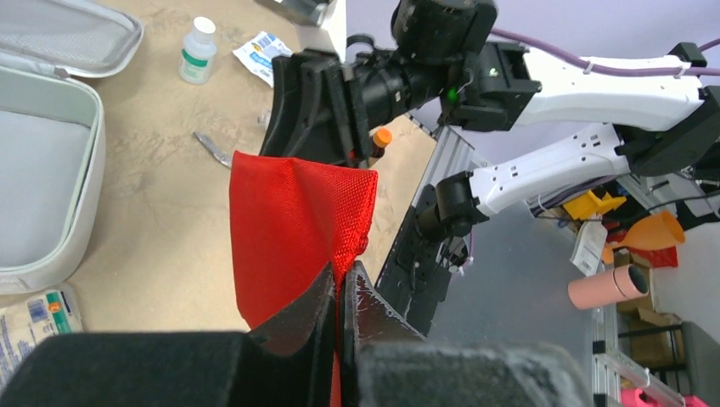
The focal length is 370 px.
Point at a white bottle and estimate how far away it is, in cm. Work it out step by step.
Position in the image: (199, 46)
Edges: (184, 48), (215, 53)
Size in the image = sqrt((215 - 184)**2 + (53 - 48)**2) = 31 px
Actual size ~ 4.3 cm
Depth = focal length * actual size / size in the image = 370 * 4.3 / 31 = 51.3 cm
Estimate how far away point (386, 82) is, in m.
0.302
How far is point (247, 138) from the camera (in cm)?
57.9
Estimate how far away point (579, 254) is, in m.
0.878
